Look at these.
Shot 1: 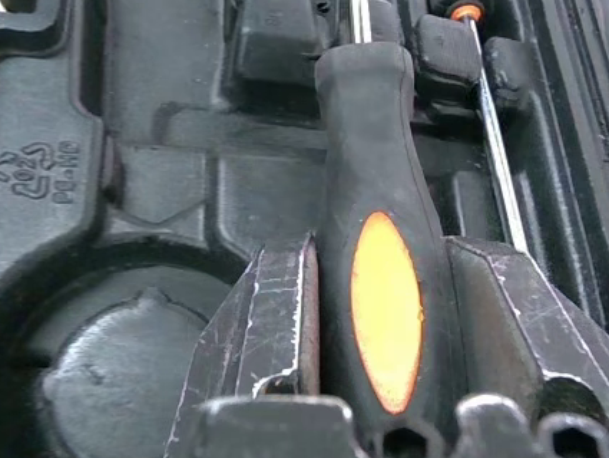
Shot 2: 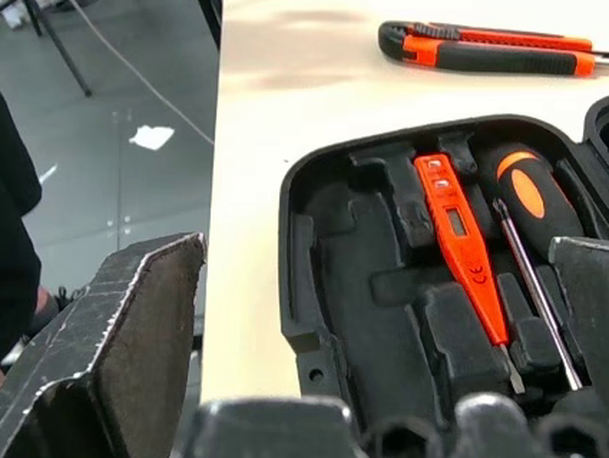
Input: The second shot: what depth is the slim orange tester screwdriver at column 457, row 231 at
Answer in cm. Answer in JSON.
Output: {"value_cm": 24.4}
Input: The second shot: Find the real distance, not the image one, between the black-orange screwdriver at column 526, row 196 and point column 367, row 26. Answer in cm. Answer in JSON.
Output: {"value_cm": 21.7}
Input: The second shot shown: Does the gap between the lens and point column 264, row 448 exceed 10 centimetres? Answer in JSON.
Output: {"value": false}
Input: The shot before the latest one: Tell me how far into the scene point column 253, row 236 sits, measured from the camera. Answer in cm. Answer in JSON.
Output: {"value_cm": 11.6}
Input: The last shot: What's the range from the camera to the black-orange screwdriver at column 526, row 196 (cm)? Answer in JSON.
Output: {"value_cm": 25.0}
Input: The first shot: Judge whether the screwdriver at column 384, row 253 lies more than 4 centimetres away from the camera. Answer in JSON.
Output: {"value": true}
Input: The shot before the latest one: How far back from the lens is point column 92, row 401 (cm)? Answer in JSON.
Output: {"value_cm": 10.3}
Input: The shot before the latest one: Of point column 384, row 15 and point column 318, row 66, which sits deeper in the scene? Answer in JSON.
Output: {"value": "point column 384, row 15"}
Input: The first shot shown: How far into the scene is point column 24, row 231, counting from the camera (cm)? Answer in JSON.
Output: {"value_cm": 10.7}
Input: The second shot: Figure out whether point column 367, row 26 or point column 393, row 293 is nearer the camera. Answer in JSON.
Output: {"value": "point column 393, row 293"}
